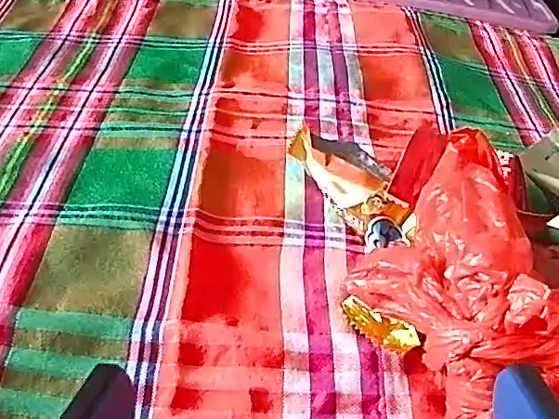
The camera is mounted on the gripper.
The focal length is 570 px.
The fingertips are 49 mm off the table.
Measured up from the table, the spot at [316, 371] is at 0 mm.
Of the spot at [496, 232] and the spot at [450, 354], the spot at [450, 354] is lower.
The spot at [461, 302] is 42 mm above the table.
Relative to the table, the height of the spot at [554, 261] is 53 mm.
